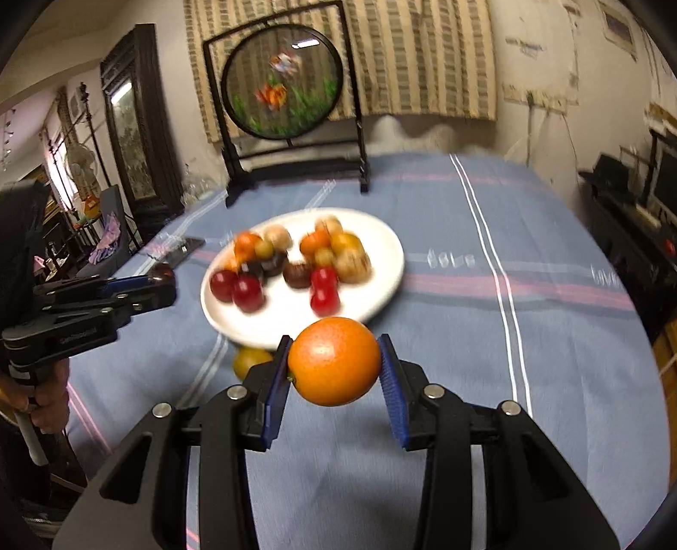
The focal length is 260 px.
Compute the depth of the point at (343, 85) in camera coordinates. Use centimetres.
45.6
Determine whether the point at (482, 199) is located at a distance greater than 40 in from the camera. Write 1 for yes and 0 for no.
0
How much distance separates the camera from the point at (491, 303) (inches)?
9.9
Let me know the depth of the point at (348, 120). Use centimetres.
101.9
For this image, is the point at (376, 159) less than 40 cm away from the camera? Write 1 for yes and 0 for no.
0
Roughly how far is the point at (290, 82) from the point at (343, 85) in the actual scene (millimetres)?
119
